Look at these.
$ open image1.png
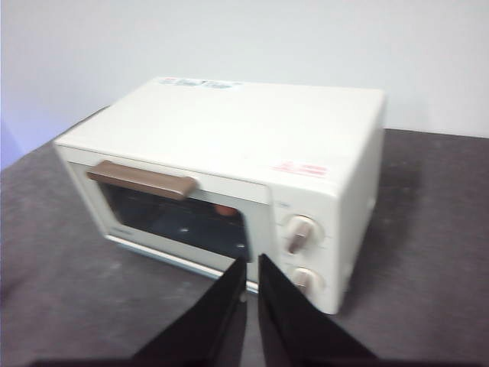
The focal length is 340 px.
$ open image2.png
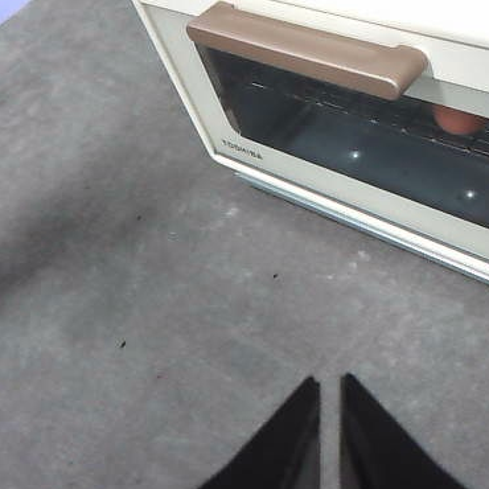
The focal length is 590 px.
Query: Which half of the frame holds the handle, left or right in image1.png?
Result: left
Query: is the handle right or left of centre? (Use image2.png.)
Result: right
